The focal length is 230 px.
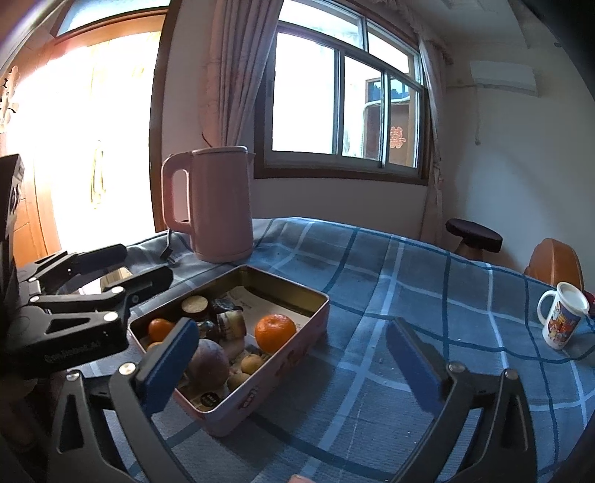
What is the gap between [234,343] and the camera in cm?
24.9

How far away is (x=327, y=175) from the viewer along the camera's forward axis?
1.40 metres

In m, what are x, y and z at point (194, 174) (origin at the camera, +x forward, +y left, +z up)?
(0.390, 0.183, 0.153)

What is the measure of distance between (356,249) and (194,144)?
0.95 meters

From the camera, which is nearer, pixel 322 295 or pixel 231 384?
pixel 231 384

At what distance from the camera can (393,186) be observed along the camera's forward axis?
5.826 ft

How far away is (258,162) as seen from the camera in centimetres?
114.8

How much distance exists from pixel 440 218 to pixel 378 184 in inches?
39.43

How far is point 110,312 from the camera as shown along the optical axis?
0.08 meters

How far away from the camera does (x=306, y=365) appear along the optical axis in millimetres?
227

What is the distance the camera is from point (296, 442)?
5.59 inches

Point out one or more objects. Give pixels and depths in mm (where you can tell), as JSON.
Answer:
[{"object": "round purple-brown fruit", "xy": [208, 362], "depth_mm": 172}, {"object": "pink-sided metal tin", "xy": [273, 288], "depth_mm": 330}, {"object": "pink kettle", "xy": [219, 204], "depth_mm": 414}, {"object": "printed mug", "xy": [563, 320]}]

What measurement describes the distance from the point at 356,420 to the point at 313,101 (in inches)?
62.82

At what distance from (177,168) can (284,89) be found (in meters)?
1.13

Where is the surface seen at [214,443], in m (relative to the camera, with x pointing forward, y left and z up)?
(0.134, 0.064, -0.158)

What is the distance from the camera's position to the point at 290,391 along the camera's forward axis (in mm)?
195

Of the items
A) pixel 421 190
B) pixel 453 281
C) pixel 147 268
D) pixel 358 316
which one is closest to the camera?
pixel 358 316

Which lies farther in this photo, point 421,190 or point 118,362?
point 421,190
